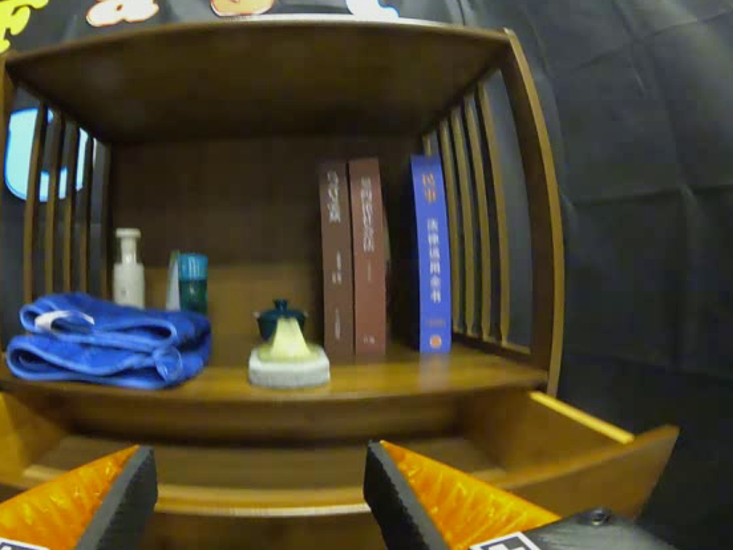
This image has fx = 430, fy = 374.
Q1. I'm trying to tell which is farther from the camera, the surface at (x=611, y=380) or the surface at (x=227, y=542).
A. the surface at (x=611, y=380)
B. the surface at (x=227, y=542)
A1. A

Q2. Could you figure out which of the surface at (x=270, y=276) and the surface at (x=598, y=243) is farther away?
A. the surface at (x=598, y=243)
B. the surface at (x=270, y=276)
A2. A

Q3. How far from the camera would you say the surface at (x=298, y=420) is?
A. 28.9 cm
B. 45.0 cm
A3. B

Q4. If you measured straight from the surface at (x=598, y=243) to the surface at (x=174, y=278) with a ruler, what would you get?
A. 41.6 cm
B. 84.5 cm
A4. B

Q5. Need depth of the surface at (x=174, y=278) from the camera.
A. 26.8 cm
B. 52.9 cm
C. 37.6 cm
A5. B

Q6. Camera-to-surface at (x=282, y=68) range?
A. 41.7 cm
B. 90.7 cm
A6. A

